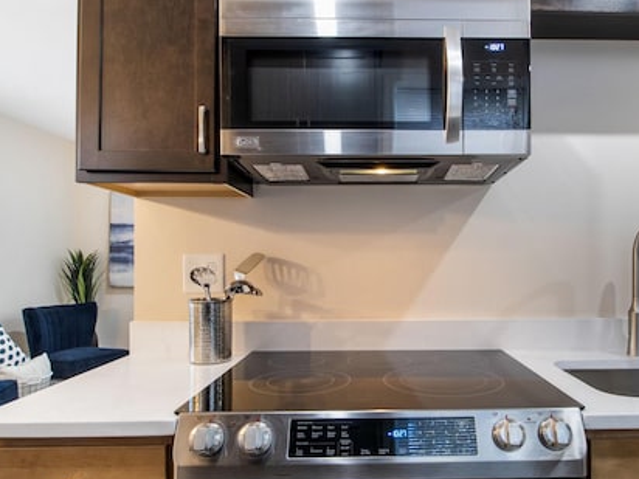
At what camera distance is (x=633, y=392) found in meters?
1.39

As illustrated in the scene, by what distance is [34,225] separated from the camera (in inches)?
203

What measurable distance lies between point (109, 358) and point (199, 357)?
3338 millimetres

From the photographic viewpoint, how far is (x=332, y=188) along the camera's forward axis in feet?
5.49

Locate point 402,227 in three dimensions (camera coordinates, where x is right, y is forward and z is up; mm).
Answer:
(291, 1646, 42)

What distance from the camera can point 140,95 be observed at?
1.37 m

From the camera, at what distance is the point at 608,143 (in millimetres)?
1577

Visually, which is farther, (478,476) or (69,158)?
(69,158)

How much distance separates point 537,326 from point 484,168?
593mm

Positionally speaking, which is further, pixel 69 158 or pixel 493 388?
pixel 69 158

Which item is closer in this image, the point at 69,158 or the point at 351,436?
the point at 351,436

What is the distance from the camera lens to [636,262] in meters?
1.41

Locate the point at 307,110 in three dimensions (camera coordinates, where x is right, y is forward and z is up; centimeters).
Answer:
(-2, 126, 32)

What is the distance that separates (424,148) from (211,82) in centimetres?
59

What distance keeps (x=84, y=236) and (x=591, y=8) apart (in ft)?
18.2

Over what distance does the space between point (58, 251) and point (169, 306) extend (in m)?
4.30

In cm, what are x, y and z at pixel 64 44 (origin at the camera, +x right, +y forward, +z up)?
(-149, 318, 116)

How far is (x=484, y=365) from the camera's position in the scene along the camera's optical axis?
1357mm

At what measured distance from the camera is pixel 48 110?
459cm

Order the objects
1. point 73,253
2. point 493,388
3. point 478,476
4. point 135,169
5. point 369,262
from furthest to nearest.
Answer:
point 73,253
point 369,262
point 135,169
point 493,388
point 478,476

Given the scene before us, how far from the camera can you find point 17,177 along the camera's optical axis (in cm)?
495

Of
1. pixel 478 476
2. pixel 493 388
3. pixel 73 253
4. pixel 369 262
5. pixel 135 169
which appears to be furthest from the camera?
pixel 73 253

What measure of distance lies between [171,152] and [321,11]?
535mm
